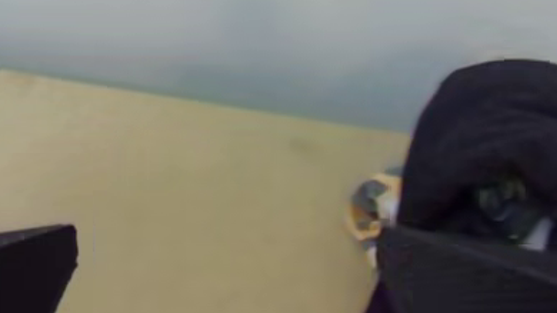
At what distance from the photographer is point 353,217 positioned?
0.394 metres

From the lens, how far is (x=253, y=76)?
1.731 ft

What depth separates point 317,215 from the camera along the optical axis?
41.9cm

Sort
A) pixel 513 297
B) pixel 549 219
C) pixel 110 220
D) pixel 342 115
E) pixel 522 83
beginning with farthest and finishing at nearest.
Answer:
pixel 342 115, pixel 110 220, pixel 522 83, pixel 549 219, pixel 513 297

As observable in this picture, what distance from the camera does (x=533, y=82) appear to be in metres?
0.253

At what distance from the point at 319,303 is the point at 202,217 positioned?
0.386 ft

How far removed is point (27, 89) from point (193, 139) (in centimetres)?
18.9

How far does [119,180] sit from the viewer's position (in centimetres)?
40.5

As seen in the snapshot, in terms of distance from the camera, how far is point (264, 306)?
351mm

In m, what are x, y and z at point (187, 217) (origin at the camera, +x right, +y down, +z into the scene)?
(-0.073, 0.050, 0.393)

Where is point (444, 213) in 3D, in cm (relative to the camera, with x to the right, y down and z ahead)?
(8.5, 3.0, 23.9)

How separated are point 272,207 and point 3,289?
0.348 meters

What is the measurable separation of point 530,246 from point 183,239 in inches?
10.01

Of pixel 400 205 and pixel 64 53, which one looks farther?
pixel 64 53

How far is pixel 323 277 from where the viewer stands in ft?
1.236

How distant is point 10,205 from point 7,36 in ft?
0.761

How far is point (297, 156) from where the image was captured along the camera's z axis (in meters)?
0.464

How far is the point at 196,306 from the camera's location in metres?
0.341

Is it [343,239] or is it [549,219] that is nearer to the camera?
[549,219]

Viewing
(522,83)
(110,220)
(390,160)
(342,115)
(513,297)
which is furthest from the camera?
(342,115)

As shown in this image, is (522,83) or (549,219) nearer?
(549,219)

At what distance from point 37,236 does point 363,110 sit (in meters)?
0.501

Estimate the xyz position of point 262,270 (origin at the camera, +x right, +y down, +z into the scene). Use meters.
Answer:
(-0.012, 0.088, 0.371)
